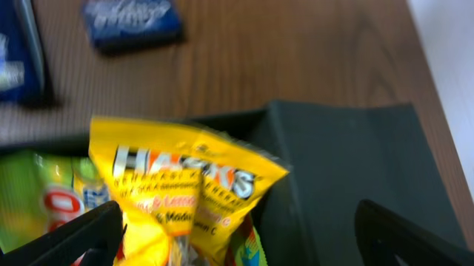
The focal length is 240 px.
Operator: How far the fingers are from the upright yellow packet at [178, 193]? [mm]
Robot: Estimated at 60 mm.
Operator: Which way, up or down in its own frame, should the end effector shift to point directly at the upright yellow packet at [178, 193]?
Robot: Go down.
